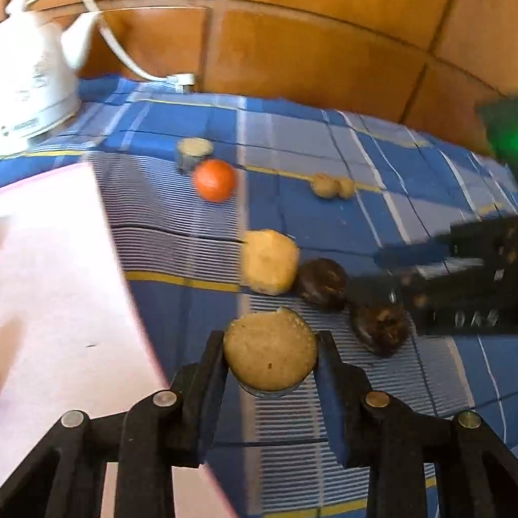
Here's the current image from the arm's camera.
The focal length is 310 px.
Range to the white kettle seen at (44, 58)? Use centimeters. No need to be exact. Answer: about 23 cm
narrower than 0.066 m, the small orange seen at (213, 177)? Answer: yes
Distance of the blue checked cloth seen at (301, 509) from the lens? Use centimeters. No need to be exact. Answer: about 13 cm
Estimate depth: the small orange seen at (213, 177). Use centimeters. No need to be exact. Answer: about 26 cm
